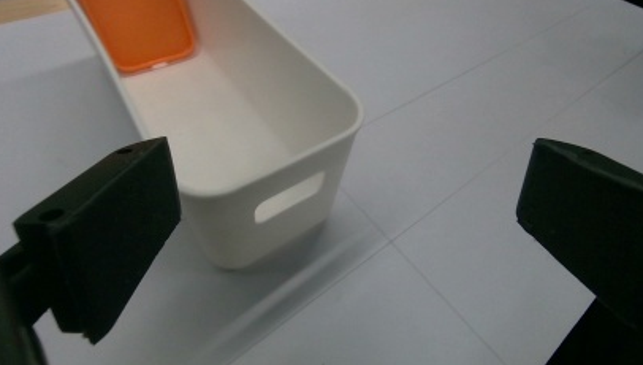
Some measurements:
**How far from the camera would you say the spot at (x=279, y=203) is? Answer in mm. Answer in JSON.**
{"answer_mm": 232}

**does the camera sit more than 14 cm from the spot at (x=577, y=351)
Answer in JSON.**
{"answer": true}

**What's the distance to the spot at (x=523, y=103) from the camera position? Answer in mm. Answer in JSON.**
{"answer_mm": 332}

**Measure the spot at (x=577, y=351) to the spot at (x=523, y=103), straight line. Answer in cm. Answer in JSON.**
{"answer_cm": 22.2}

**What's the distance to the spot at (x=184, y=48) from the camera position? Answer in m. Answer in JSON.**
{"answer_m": 0.322}

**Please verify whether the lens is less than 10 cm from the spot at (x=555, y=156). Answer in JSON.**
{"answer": true}

